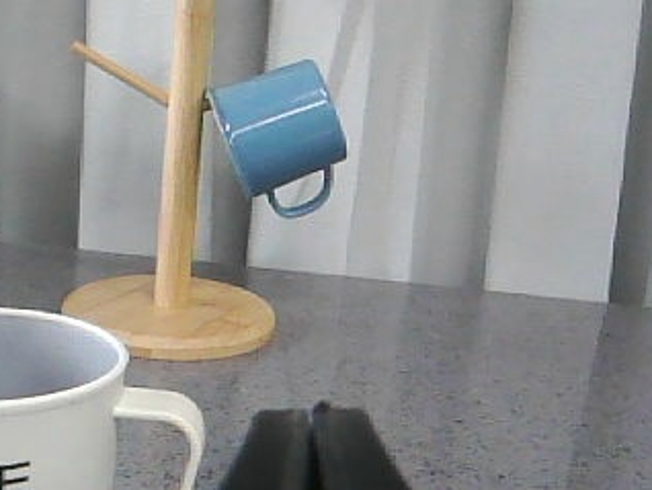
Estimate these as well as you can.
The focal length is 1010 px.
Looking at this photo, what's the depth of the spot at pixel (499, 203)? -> about 0.775 meters
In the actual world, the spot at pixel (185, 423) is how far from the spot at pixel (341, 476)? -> about 0.212 meters
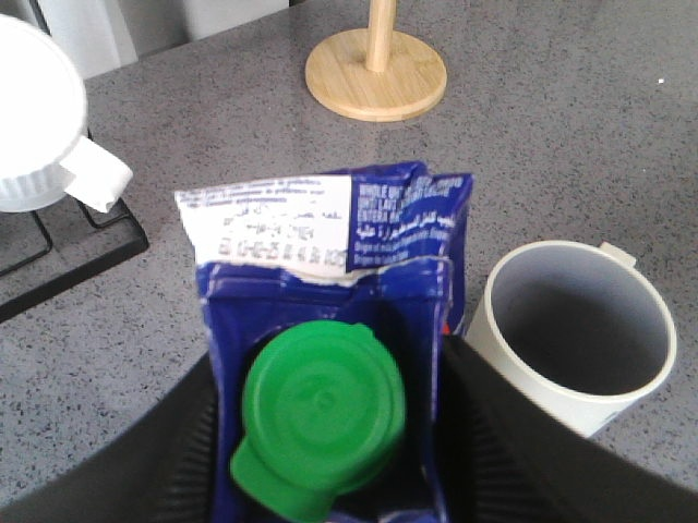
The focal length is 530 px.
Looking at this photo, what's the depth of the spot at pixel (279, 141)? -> about 0.457 meters
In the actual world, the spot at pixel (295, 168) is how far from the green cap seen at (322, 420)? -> about 0.361 meters
